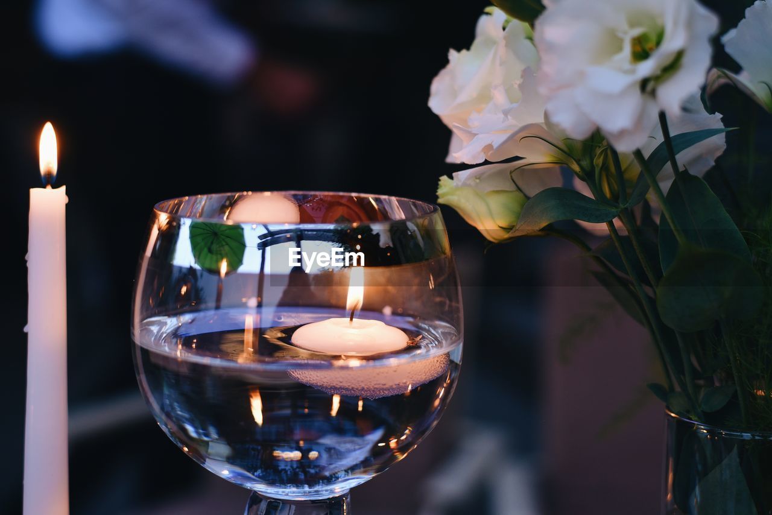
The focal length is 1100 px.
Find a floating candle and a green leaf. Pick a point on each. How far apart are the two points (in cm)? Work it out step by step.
Floating candle: at (350, 330), depth ≈ 44.2 cm
Green leaf: at (561, 210), depth ≈ 45.5 cm
Gap across the image ≈ 10.0 cm
Depth gap = 45.5 - 44.2 = 1.3 cm
Straight-line distance = √(gap across the image² + depth gap²) = √(10.0² + 1.3²) = 10.1 cm
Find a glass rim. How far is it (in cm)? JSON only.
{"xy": [415, 201], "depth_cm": 50.5}
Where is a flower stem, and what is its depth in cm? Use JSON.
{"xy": [645, 307], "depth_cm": 49.4}
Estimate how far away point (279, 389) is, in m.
0.411
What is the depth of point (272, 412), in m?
0.413
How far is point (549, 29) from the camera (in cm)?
38.5
